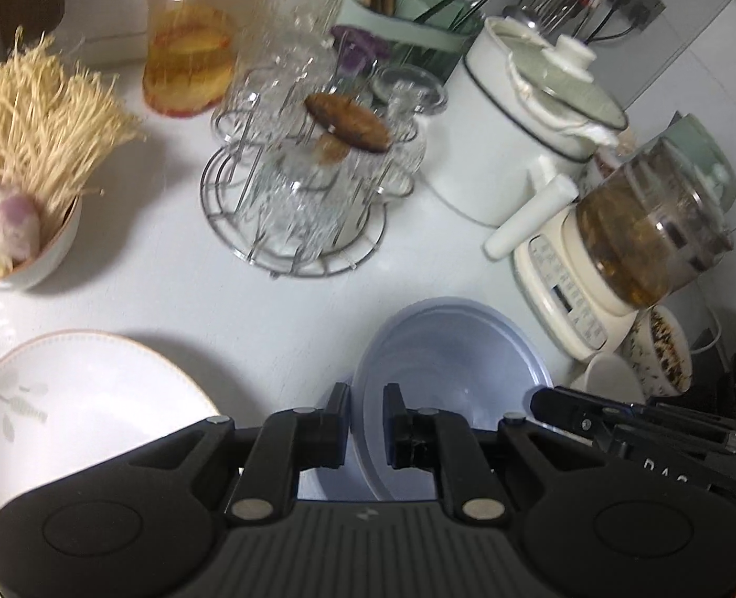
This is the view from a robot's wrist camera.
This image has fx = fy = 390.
How far is the surface at 86,438 from me, looking through this camera? In centimeters, please. Return JSON.
=> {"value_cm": 18.9}
How far is the surface at 441,140 from me, looking through this camera? In centimeters, please. Return JSON.
=> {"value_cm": 37.2}
How far is the surface at 614,225 from me, looking through this camera? In centimeters, please. Return JSON.
=> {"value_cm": 34.8}
How far is the surface at 499,142 from me, looking through this camera? In centimeters, please. Return JSON.
=> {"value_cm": 32.5}
How far is the surface at 119,135 from me, looking through this camera? In centimeters, please. Return JSON.
=> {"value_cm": 20.3}
How far is the surface at 216,303 from me, looking through this camera? In centimeters, please. Return JSON.
=> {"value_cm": 27.3}
Checking: how far is the surface at 237,290 from my camera right now? In centimeters, please. Return JSON.
=> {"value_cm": 28.4}
